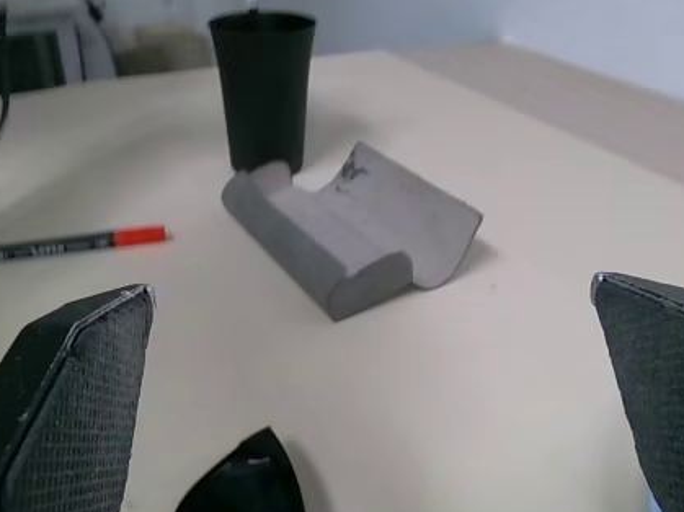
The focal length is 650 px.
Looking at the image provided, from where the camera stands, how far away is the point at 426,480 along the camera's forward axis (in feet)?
0.897

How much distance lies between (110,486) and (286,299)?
0.994 feet

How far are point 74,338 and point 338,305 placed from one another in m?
0.291

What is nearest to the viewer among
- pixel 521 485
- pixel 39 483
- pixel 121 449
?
pixel 39 483

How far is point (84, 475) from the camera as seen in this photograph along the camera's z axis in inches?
2.81

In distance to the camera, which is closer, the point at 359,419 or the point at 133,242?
the point at 359,419

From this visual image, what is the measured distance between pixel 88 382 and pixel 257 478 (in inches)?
7.43

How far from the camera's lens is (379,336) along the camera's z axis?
35.7cm

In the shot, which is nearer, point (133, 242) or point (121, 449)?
point (121, 449)

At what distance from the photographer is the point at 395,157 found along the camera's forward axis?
22.51 inches

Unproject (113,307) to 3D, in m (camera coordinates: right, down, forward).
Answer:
(-0.030, 0.007, 0.085)

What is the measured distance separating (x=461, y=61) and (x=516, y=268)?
1.719ft

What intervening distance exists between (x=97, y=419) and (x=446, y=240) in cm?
36.8

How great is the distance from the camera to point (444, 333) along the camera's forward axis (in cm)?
36.2

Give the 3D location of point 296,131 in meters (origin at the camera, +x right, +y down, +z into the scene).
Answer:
(-0.036, -0.100, 0.517)

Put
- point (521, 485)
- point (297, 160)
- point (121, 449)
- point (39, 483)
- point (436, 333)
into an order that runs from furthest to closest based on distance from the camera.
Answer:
point (297, 160) > point (436, 333) > point (521, 485) > point (121, 449) > point (39, 483)

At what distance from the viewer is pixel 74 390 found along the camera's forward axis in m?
0.069

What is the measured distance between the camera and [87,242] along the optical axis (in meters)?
0.417

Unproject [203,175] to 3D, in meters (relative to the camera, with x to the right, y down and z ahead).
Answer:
(-0.114, -0.066, 0.528)

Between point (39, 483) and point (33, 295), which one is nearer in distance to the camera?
point (39, 483)

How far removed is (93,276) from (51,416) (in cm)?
35.4

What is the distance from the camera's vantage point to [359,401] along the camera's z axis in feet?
1.023

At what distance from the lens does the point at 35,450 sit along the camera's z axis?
61 millimetres
